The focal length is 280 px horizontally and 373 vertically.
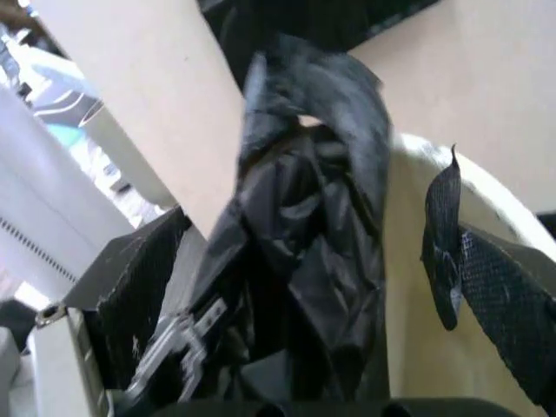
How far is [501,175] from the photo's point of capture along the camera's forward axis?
46.8cm

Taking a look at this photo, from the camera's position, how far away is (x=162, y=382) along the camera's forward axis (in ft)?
0.65

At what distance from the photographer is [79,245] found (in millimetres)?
1119

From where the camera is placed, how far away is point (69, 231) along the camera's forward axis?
110.1 centimetres

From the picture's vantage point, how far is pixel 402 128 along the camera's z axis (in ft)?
1.56
